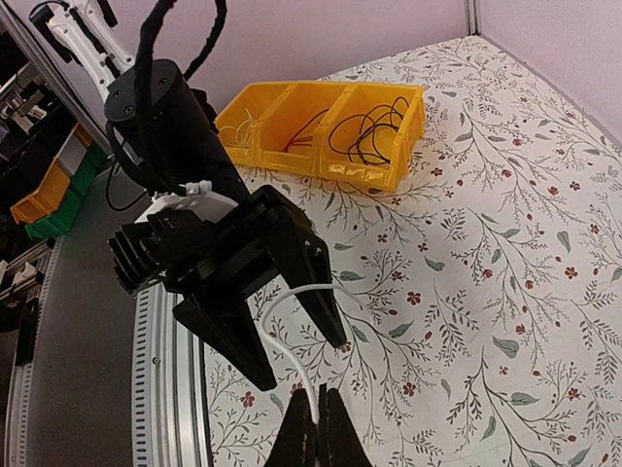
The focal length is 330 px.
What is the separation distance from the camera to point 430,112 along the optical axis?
0.534 meters

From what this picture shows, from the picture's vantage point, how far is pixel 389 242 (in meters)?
0.414

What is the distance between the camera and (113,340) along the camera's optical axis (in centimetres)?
45.9

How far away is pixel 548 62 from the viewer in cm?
49.0

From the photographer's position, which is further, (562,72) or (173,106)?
(562,72)

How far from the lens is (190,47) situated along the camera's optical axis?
642mm

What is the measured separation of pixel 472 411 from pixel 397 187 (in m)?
0.310

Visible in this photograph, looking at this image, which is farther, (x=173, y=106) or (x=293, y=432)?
(x=173, y=106)

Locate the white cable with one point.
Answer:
(264, 327)

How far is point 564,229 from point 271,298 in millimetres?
394

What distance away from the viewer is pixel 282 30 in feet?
2.178

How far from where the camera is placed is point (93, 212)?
0.707 m

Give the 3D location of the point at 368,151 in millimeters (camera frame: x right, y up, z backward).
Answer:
(90, 128, -515)

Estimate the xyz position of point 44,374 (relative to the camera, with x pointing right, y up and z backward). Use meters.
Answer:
(-0.531, -0.282, -0.464)

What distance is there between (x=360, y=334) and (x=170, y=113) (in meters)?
0.295

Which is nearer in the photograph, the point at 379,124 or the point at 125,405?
the point at 125,405

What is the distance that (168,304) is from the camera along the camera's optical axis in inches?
18.42

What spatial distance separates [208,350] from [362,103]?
44.1 cm

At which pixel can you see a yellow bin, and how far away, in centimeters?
(403, 146), 41.8 centimeters
